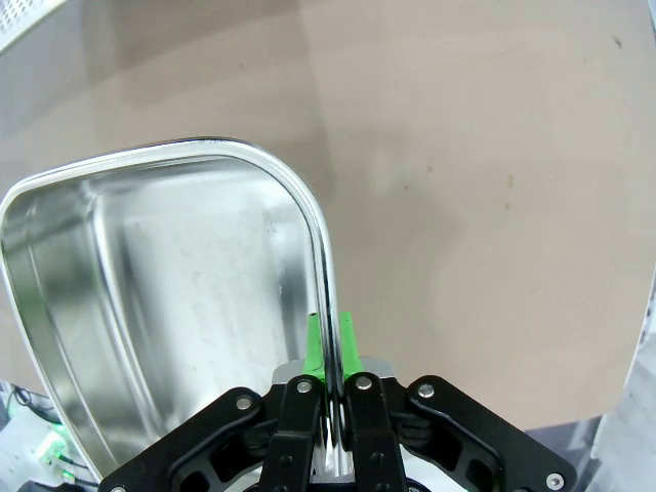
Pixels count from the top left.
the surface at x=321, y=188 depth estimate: 323 millimetres
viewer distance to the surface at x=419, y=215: 324 millimetres
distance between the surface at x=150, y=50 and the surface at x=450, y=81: 285 millimetres
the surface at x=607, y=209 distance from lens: 310 millimetres
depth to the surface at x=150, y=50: 299 millimetres
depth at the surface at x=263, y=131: 314 millimetres
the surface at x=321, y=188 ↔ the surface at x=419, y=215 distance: 90 millimetres
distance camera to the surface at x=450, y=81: 295 millimetres
